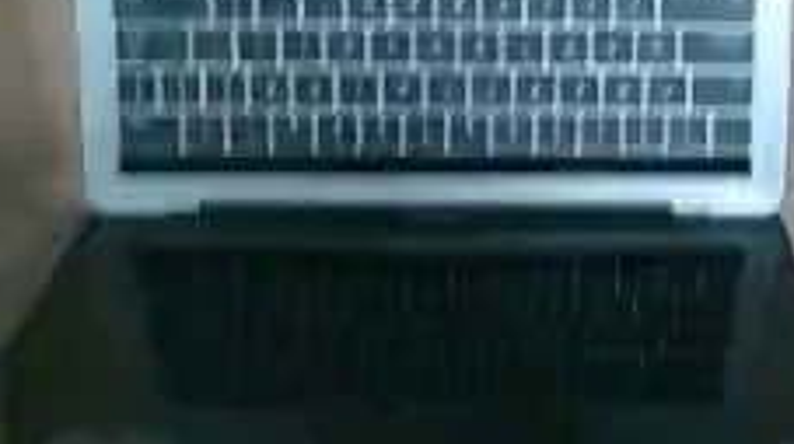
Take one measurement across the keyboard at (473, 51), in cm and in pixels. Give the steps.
Real size ≈ 27.3 cm
Endpoints: (117, 54), (754, 50)
Size in the image = √((754 - 117)² + (54 - 50)²) = 637 px
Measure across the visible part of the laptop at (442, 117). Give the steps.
Real size ≈ 30.4 cm
Endpoints: (82, 117), (785, 117)
Size in the image = 785 - 82 = 703 px
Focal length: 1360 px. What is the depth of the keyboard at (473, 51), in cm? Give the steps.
Distance = focal length · real size / size in the image = 1360 · 27.3 / 637 = 58.3 cm
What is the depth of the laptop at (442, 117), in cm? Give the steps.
Distance = focal length · real size / size in the image = 1360 · 30.4 / 703 = 58.8 cm
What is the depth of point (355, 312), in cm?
51.8
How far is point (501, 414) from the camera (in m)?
0.454
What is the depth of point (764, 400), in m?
0.461
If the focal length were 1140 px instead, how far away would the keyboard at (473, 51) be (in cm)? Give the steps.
Distance = focal length · real size / size in the image = 1140 · 27.3 / 637 = 48.9 cm
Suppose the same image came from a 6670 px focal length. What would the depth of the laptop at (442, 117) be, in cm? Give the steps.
Distance = focal length · real size / size in the image = 6670 · 30.4 / 703 = 288.4 cm
